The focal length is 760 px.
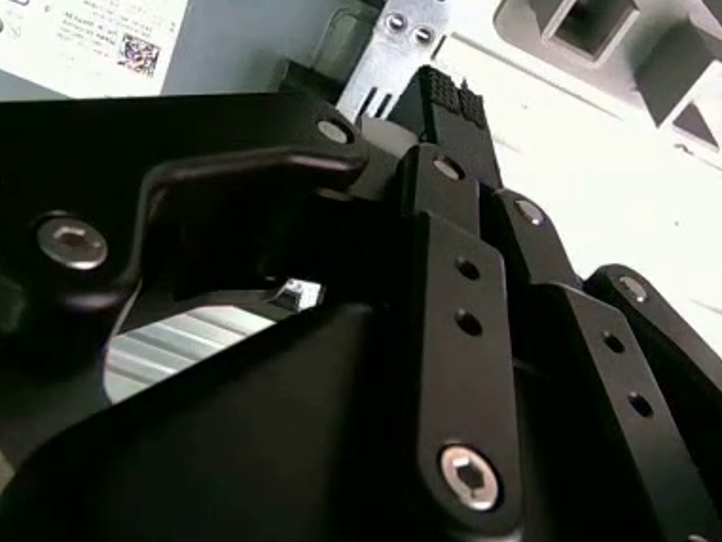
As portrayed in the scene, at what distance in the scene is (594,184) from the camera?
403 millimetres

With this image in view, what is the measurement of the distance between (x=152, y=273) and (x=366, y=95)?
104mm

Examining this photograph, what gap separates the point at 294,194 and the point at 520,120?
29.0 centimetres

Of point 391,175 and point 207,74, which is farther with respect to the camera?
point 207,74

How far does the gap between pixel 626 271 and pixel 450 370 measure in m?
0.067

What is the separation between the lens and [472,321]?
92 mm

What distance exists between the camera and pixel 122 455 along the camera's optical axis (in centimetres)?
6.4

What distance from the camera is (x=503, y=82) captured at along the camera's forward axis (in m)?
0.368

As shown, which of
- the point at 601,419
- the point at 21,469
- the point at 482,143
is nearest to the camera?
the point at 21,469

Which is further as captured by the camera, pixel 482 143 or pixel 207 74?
pixel 207 74

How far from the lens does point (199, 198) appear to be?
99 millimetres

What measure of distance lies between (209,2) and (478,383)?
0.146 m

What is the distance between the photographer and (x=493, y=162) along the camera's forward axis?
0.146m

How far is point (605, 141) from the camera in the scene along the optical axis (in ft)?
1.265

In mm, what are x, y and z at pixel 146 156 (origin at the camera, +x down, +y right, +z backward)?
(-14, -26, -93)

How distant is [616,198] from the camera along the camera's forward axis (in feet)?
1.338

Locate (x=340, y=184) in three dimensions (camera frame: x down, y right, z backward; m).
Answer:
(-0.013, -0.003, -0.117)

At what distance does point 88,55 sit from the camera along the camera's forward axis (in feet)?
0.666

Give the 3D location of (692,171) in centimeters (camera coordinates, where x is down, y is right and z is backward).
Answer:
(-5.3, 17.7, -39.4)

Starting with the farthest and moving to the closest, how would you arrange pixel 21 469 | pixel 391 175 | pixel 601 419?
pixel 391 175 > pixel 601 419 > pixel 21 469

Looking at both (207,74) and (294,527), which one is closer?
(294,527)

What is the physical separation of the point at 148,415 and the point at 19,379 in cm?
1.6

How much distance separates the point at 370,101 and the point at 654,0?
0.684 feet
